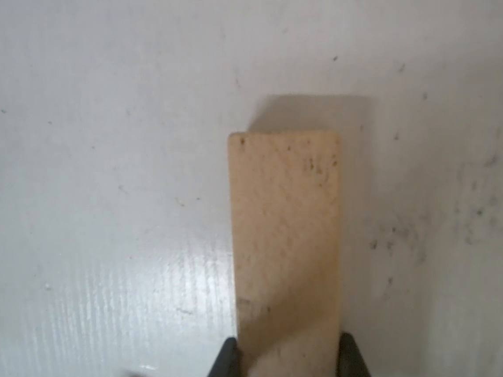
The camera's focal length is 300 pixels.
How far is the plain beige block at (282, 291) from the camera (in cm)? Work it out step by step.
True size ~ 2.8 cm
Edges: (235, 291), (339, 291)
Apparent size = 339 - 235 = 104 px
Distance from the camera = focal length * true size / apparent size = 300 * 2.8 / 104 = 8.1 cm
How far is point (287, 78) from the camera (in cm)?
8.6
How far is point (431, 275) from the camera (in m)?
0.091
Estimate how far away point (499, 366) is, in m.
0.093
